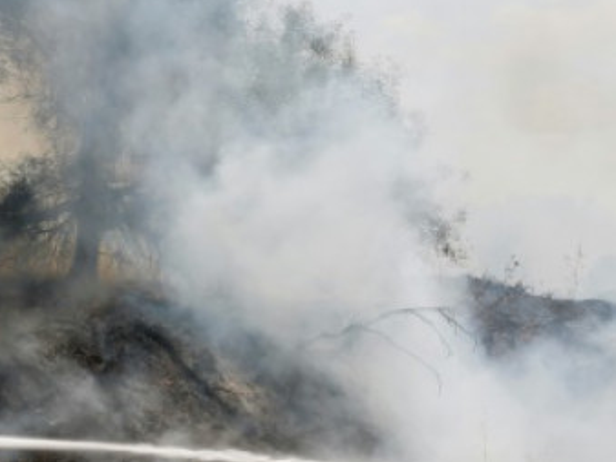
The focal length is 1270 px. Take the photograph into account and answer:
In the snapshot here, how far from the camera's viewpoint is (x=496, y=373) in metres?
14.0

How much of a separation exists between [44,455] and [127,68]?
451cm

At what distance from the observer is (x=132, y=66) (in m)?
13.2

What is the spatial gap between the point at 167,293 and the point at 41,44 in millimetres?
2985

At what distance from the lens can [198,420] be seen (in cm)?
1133

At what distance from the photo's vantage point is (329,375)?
1250cm

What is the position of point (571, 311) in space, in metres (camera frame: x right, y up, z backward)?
(3.27, -1.01, -16.07)

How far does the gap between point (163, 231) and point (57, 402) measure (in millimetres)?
2657

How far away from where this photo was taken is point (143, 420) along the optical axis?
1108 cm

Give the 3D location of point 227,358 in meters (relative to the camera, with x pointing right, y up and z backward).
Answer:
(-0.78, -1.23, -12.15)

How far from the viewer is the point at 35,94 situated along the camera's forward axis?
44.1 ft

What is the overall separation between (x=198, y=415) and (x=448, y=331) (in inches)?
135

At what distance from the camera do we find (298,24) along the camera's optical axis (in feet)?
47.4

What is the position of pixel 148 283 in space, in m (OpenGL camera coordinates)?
(-1.62, -0.54, -12.83)

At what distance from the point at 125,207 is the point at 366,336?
2816mm

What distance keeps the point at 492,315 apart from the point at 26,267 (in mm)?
5392

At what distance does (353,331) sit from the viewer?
12.8 m

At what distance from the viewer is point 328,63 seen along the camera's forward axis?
47.4 ft
